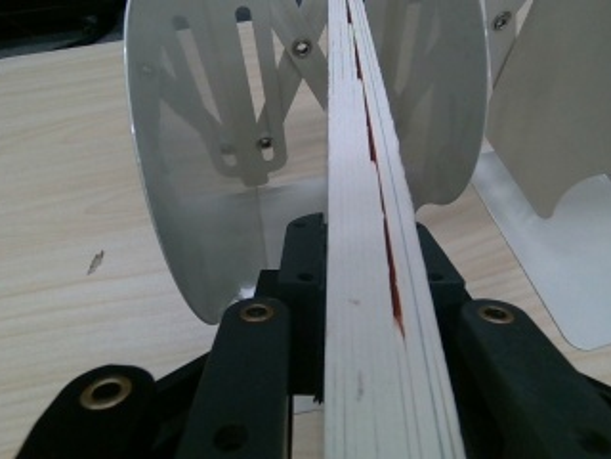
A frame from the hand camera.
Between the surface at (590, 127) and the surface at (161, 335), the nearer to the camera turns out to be the surface at (590, 127).
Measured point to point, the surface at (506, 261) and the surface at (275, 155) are 14.7 centimeters apart.
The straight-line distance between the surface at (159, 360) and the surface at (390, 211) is 17.0 centimeters.
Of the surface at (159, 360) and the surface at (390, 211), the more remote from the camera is the surface at (159, 360).
